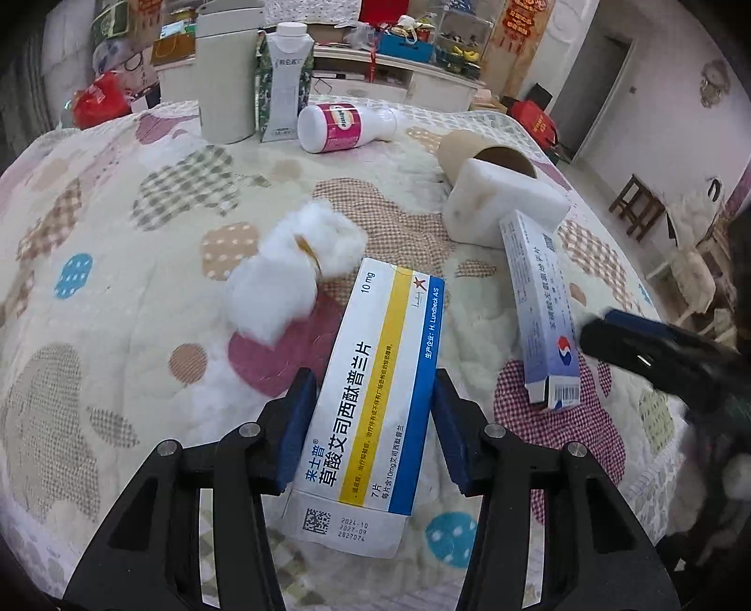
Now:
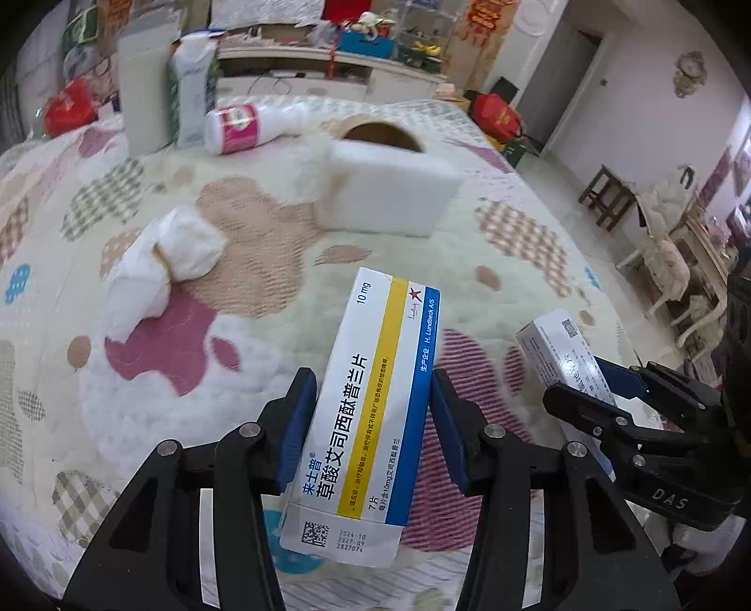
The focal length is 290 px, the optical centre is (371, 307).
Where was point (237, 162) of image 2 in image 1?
[339, 162]
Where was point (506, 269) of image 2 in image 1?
[588, 286]
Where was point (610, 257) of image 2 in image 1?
[640, 268]
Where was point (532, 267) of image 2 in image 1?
[604, 283]
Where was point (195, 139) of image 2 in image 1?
[285, 133]
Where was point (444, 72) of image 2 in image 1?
[482, 77]
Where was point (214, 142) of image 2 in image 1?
[314, 139]
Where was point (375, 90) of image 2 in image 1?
[415, 93]
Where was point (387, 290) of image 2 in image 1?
[543, 306]
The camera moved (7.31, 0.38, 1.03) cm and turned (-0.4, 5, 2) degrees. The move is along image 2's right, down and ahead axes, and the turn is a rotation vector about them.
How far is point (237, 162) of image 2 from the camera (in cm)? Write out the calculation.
Same point in image 1: (339, 162)
Lens distortion: too large to triangulate
Depth by eye ≈ 22.9 cm
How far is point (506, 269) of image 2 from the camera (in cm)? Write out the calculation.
Same point in image 1: (588, 286)
Lens distortion: too large to triangulate
Depth by eye ≈ 23.0 cm
